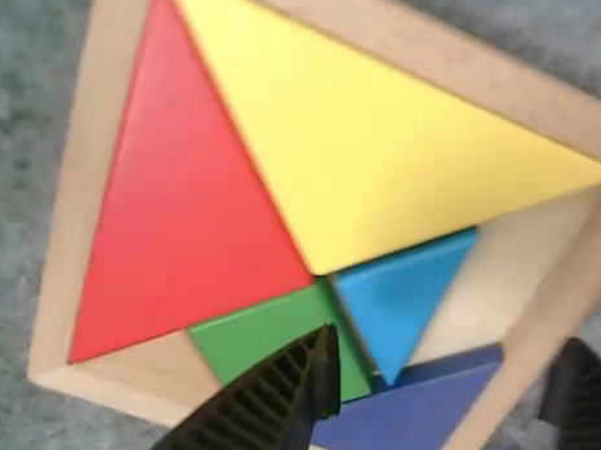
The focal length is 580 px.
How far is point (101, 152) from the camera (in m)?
0.121
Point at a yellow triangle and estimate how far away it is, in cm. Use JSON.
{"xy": [377, 163], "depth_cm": 12.0}
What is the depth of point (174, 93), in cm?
11.3
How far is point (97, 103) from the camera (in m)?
0.116
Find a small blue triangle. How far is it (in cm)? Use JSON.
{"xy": [391, 293], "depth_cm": 13.7}
